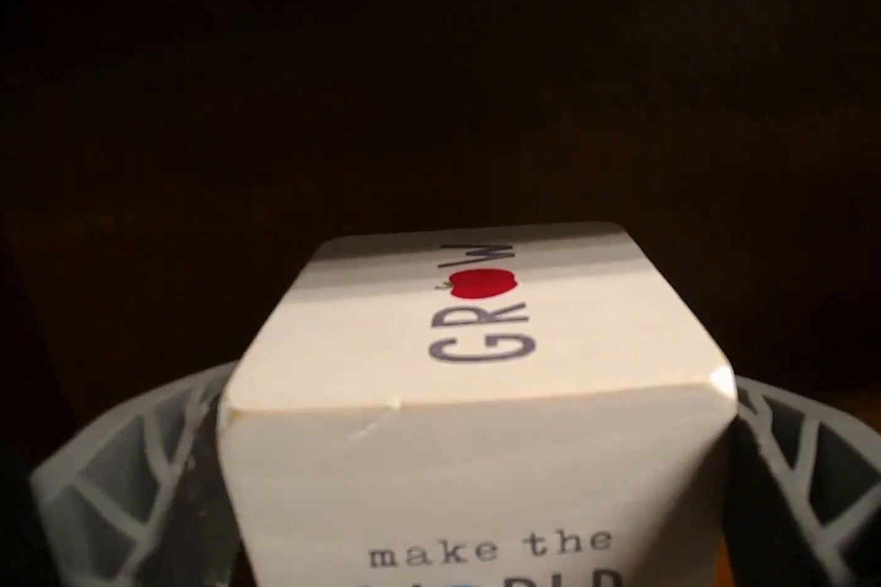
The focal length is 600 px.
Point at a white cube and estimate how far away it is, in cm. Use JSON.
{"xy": [470, 473], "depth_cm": 8.2}
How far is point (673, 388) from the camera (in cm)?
8.1
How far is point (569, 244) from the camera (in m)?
0.138
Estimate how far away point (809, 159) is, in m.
0.335
